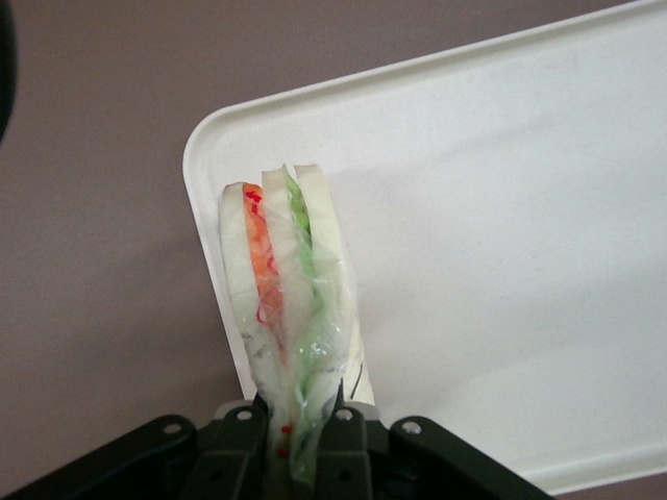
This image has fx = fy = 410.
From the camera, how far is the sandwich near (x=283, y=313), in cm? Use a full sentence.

Along the camera's viewing axis, the sandwich near (x=283, y=313) is 12.1 centimetres out.

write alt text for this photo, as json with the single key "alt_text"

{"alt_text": "a black gripper at a plastic-wrapped sandwich with red and green filling, over a white tray on a brownish surface"}

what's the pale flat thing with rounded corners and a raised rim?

a white tray

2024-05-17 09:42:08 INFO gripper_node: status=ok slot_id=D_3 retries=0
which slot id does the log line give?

D_3

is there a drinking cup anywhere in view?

no, there's no cup in the photo.

